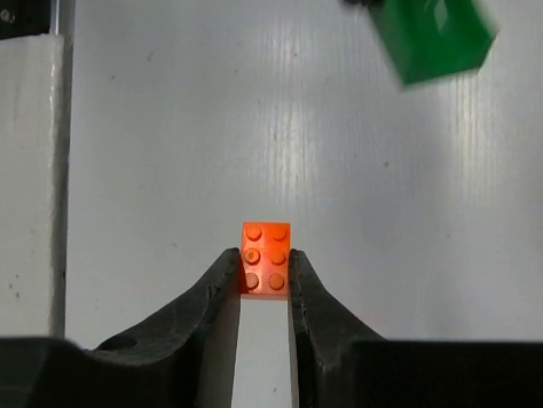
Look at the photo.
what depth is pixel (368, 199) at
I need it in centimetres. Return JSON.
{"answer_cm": 32.2}
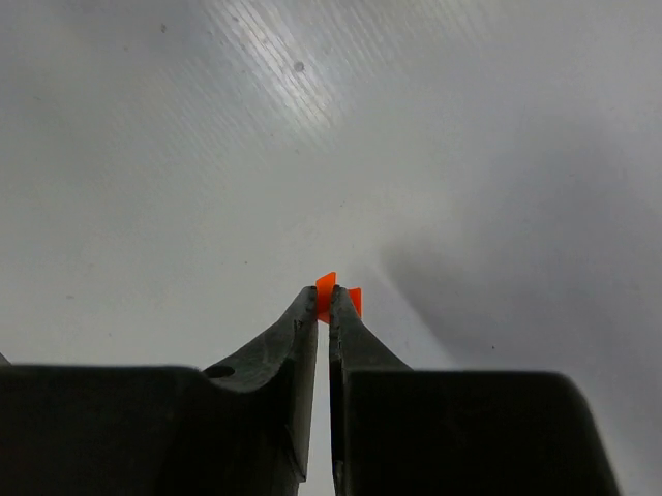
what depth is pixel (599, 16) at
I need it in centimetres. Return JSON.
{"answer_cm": 13.5}
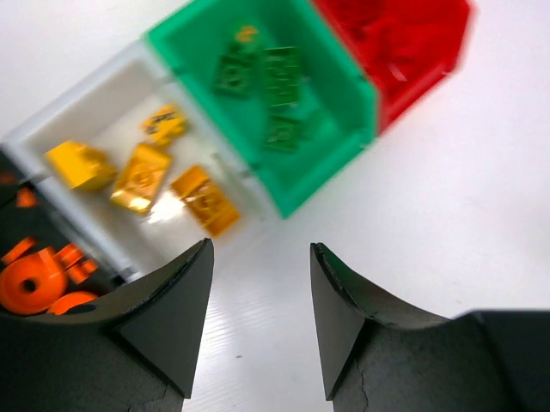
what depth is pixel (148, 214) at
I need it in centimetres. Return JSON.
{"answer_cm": 31.6}
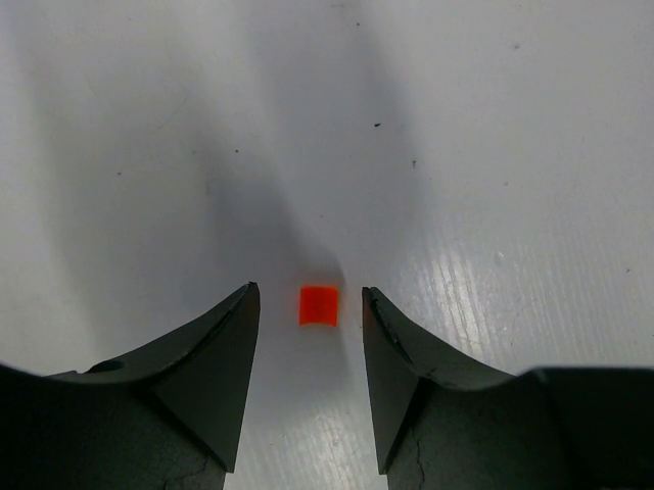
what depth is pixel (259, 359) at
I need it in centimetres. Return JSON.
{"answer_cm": 17.5}
